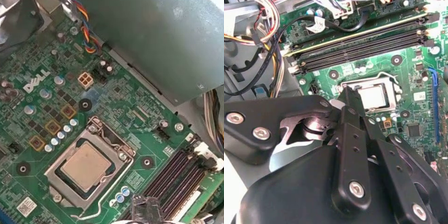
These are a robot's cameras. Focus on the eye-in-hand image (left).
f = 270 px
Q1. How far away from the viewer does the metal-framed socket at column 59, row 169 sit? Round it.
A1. 9in

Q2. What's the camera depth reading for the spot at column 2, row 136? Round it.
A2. 9in

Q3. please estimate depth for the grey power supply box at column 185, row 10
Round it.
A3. 5in

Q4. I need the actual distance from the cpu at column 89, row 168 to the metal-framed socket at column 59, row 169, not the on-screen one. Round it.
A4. 1in

